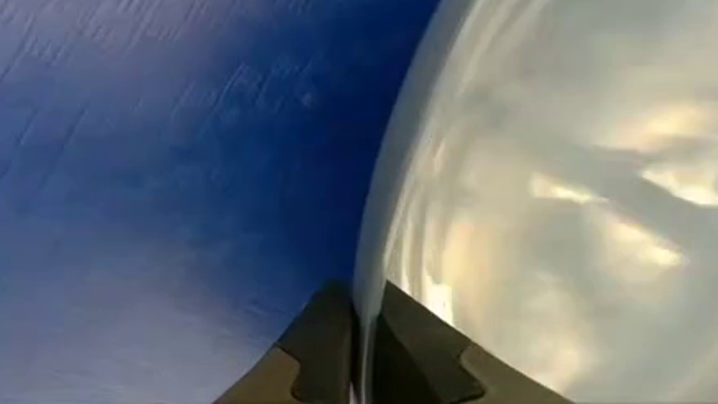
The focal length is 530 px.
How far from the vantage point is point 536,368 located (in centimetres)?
14.7

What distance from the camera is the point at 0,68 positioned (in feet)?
0.340

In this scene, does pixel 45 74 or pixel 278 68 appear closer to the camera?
pixel 45 74

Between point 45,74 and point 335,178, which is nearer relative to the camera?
point 45,74

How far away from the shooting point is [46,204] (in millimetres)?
114

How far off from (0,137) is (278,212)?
0.234 ft

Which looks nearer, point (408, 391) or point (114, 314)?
point (408, 391)

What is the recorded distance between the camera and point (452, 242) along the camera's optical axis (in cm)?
12.8

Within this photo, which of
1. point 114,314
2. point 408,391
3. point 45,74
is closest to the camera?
point 408,391

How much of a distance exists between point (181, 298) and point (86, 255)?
0.028 meters

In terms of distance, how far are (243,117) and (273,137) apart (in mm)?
10

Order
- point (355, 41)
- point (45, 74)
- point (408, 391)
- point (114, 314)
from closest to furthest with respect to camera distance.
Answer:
point (408, 391)
point (45, 74)
point (114, 314)
point (355, 41)

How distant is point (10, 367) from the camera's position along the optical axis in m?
0.117

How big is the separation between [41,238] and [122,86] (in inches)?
1.57

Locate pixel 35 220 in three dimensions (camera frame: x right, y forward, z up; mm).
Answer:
(-73, 113, -4)

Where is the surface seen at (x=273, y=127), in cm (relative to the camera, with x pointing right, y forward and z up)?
(-2.3, 14.4, 2.0)

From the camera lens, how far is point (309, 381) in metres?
0.063

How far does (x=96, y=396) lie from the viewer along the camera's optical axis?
131mm

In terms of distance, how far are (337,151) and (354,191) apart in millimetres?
14

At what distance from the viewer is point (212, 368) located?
5.90 inches

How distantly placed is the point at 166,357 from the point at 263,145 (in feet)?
0.210

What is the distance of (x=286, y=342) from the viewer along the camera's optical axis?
74mm

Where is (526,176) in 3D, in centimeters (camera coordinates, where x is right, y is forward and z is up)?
(4.1, 13.5, 0.6)
